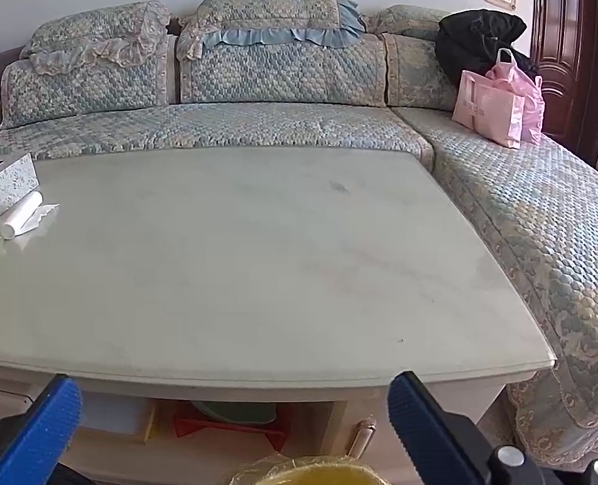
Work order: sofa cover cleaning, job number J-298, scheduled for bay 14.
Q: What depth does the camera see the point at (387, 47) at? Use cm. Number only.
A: 163.7
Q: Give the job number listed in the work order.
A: J-298
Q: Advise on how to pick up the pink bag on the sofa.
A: Lift it gently by its handles.
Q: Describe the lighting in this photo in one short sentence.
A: The room is lit by soft, fairly even light.
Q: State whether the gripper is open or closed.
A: Open
